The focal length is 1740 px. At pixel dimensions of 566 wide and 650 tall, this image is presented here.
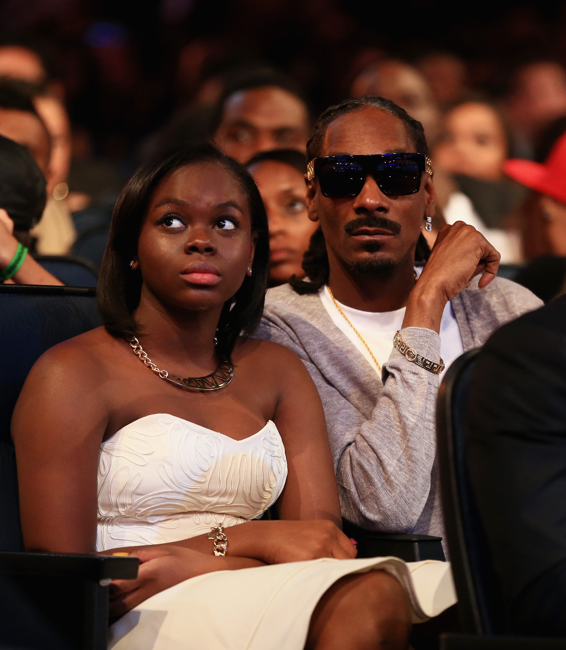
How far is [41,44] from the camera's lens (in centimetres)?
985

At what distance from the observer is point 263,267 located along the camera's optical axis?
4129 millimetres

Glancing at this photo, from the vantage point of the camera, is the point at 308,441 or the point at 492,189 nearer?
the point at 308,441

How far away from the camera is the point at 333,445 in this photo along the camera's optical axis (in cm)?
405

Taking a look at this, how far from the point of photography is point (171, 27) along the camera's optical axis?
16031 mm

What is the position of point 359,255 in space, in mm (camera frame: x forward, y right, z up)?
(4398, 194, 176)

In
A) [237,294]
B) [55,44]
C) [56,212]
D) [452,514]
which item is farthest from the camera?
[55,44]

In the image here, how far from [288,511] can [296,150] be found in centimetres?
261

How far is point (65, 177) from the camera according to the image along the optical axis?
30.9 feet

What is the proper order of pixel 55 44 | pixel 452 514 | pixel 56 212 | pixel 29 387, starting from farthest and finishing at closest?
pixel 55 44, pixel 56 212, pixel 29 387, pixel 452 514

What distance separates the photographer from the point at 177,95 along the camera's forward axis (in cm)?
1485

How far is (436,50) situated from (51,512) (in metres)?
12.0

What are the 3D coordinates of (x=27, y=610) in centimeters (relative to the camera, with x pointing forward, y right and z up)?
(246, -36, -40)

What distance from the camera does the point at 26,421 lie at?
320 centimetres

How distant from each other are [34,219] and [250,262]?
111 cm

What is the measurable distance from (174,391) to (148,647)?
0.74 meters

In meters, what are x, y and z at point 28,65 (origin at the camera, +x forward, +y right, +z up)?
(9.02, -1.32, 1.34)

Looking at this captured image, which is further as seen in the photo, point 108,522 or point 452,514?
point 108,522

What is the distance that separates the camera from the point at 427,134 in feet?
31.9

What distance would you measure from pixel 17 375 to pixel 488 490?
1487 mm

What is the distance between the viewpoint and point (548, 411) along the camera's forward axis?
232 centimetres

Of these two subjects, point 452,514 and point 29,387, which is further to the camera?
point 29,387
